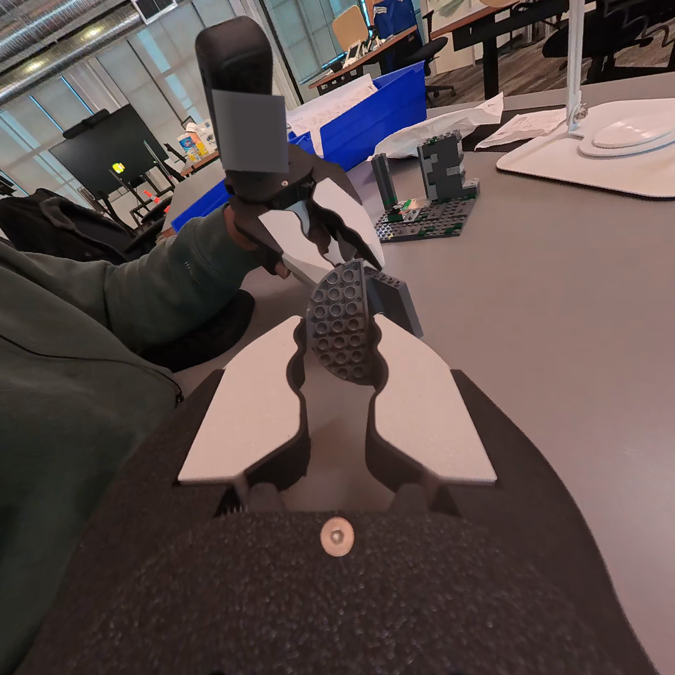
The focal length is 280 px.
[request] how much farther is the surface at x=97, y=502 compared to the surface at x=156, y=477
[reply] 14 centimetres
[request] What's the distance from my viewpoint to the surface at x=610, y=77?
[reply] 159 centimetres
[request] How far back from the lens is the surface at x=461, y=32?
[reply] 167 centimetres
